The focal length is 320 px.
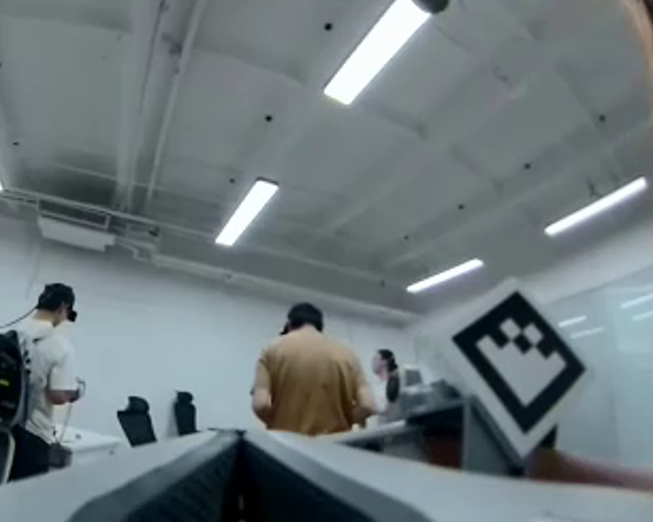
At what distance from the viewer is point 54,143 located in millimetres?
2300

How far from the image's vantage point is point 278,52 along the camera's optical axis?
2171 mm

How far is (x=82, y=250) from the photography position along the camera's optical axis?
306.5cm

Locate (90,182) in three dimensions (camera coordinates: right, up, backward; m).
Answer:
(-2.558, 0.939, -2.890)

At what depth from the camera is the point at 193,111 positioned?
2.492 meters

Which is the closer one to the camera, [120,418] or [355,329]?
[120,418]

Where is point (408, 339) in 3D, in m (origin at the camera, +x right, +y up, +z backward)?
(1.460, -1.352, -5.723)

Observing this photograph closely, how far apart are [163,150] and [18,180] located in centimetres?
187.0

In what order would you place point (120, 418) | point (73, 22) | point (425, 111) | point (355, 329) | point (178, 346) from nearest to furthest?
point (73, 22)
point (120, 418)
point (425, 111)
point (178, 346)
point (355, 329)

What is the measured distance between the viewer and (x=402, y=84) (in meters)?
2.640

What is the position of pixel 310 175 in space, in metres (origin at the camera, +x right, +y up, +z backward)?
(-0.153, 0.938, -3.539)

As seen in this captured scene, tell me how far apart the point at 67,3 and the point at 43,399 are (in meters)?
2.441

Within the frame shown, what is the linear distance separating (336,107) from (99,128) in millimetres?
2164

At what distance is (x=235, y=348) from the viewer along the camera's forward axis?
388.6 cm

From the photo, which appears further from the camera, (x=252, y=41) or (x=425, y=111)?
(x=425, y=111)

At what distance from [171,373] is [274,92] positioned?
3136mm

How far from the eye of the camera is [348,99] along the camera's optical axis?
5.985 feet

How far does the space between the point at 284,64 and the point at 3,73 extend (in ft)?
7.577

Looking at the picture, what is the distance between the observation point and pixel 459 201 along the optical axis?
4.252 meters

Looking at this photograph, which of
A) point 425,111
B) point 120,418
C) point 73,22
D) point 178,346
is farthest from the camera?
point 178,346

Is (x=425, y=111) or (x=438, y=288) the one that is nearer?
(x=425, y=111)

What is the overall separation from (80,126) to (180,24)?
141.3cm

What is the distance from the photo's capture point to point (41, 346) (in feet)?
3.276
